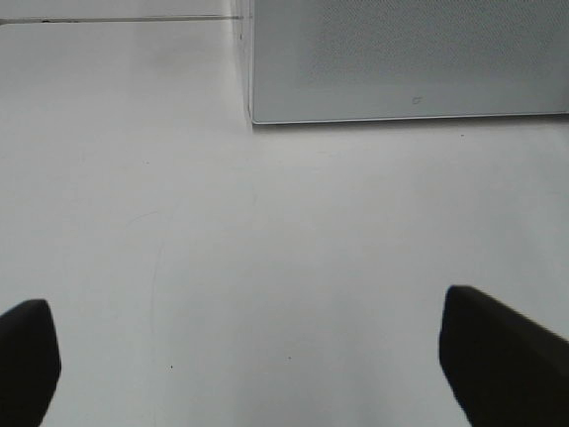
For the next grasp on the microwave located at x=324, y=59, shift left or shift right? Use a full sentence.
For alignment with the microwave located at x=324, y=59, the direction of travel is right.
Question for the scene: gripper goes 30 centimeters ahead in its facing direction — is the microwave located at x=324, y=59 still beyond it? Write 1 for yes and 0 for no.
1
